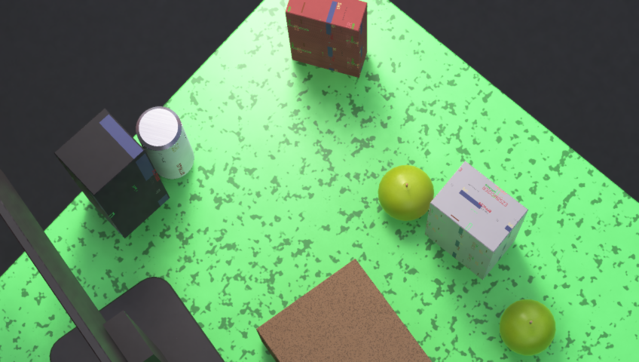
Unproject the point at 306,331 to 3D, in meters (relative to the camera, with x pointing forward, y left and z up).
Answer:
(1.652, 0.015, -0.170)

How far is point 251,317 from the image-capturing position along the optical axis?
1.75 m

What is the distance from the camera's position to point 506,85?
278.8 cm

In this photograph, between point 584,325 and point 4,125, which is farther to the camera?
point 4,125

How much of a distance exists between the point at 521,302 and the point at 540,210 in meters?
0.14

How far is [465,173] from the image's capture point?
162.8 cm

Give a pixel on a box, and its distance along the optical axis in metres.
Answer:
(113, 173), 1.586 metres

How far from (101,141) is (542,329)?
21.43 inches

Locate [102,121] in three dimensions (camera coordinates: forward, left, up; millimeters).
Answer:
(1601, 238, 65)

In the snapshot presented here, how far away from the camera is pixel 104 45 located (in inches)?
111.60

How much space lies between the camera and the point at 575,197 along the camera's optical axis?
1778 mm

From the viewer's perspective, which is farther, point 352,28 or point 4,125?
point 4,125

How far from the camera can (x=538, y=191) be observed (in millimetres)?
1782

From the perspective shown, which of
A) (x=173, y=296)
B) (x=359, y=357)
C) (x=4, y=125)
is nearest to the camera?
(x=359, y=357)

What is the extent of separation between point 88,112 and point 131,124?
8.7 cm

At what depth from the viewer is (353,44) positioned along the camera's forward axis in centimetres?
171.8

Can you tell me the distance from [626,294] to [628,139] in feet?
3.45

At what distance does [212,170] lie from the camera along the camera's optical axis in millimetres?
1802
